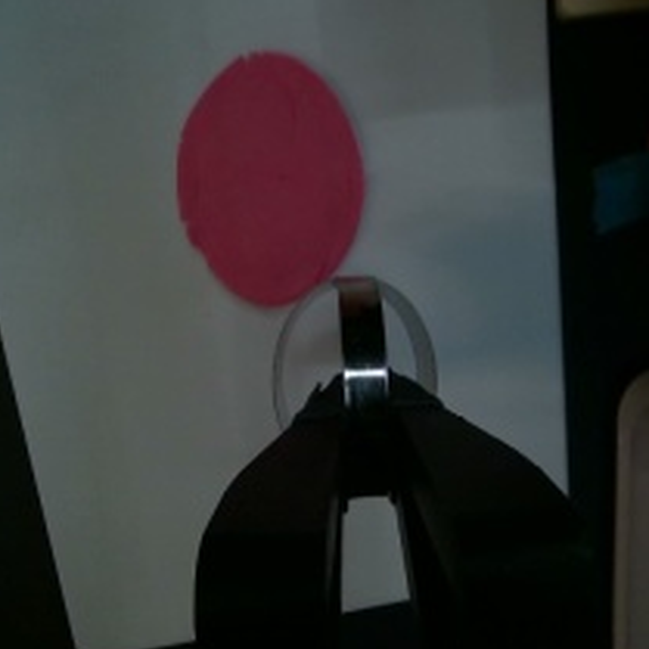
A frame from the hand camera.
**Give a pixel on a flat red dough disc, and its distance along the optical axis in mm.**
(274,175), 217mm

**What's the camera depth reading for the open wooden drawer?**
I don't see an open wooden drawer.

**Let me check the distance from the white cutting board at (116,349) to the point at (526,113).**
206mm

